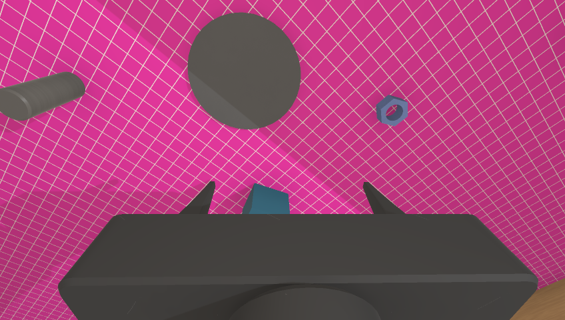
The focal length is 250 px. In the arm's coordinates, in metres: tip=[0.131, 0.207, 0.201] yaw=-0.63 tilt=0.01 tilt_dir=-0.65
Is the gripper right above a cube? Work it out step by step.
Cube: at (266, 201)
Spot straight below the gripper: (283, 116)
Gap right in the image ≈ -0.018 m
Gap up in the image ≈ -0.090 m
Image right, in the arm's axes = (cos(yaw), sin(yaw)) = (cos(-0.63), sin(-0.63)) = (0.808, -0.589)
Image up, in the arm's axes = (-sin(yaw), cos(yaw)) = (0.589, 0.808)
Move = gap right * image right + gap up * image up = -0.018 * (0.808, -0.589) + (-0.090) * (0.589, 0.808) = (-0.068, -0.062) m
Goal = tip + move = (0.131, 0.207) + (-0.068, -0.062) = (0.063, 0.145) m
Distance to move = sqrt((-0.068)^2 + (-0.062)^2) = 0.092 m
Lined up (within 0.02 m)? 0.092 >= 0.02, so no
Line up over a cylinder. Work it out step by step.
Cylinder: at (40, 95)
Spot straight below the gripper: (283, 116)
Gap right in the image ≈ -0.189 m
Gap up in the image ≈ 0.033 m
Image right, in the arm's axes = (cos(yaw), sin(yaw)) = (cos(-0.63), sin(-0.63)) = (0.808, -0.589)
Image up, in the arm's axes = (-sin(yaw), cos(yaw)) = (0.589, 0.808)
Move = gap right * image right + gap up * image up = -0.189 * (0.808, -0.589) + 0.033 * (0.589, 0.808) = (-0.133, 0.138) m
Goal = tip + move = (0.131, 0.207) + (-0.133, 0.138) = (-0.002, 0.345) m
Distance to move = sqrt((-0.133)^2 + 0.138^2) = 0.192 m
Lined up before the move (within 0.02 m)? 0.192 >= 0.02, so no
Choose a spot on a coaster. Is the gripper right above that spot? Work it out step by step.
Coaster: at (244, 71)
Spot straight below the gripper: (283, 116)
Gap right in the image ≈ -0.038 m
Gap up in the image ≈ 0.045 m
Image right, in the arm's axes = (cos(yaw), sin(yaw)) = (cos(-0.63), sin(-0.63)) = (0.808, -0.589)
Image up, in the arm's axes = (-sin(yaw), cos(yaw)) = (0.589, 0.808)
Move = gap right * image right + gap up * image up = -0.038 * (0.808, -0.589) + 0.045 * (0.589, 0.808) = (-0.004, 0.059) m
Goal = tip + move = (0.131, 0.207) + (-0.004, 0.059) = (0.127, 0.266) m
Distance to move = sqrt((-0.004)^2 + 0.059^2) = 0.059 m
Lined up (within 0.02 m)? 0.059 >= 0.02, so no
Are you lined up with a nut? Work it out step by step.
Nut: at (396, 115)
Spot straight below the gripper: (283, 116)
Gap right in the image ≈ 0.115 m
Gap up in the image ≈ 0.006 m
Image right, in the arm's axes = (cos(yaw), sin(yaw)) = (cos(-0.63), sin(-0.63)) = (0.808, -0.589)
Image up, in the arm's axes = (-sin(yaw), cos(yaw)) = (0.589, 0.808)
Move = gap right * image right + gap up * image up = 0.115 * (0.808, -0.589) + 0.006 * (0.589, 0.808) = (0.096, -0.063) m
Goal = tip + move = (0.131, 0.207) + (0.096, -0.063) = (0.227, 0.144) m
Distance to move = sqrt(0.096^2 + (-0.063)^2) = 0.115 m
Lined up (within 0.02 m)? 0.115 >= 0.02, so no
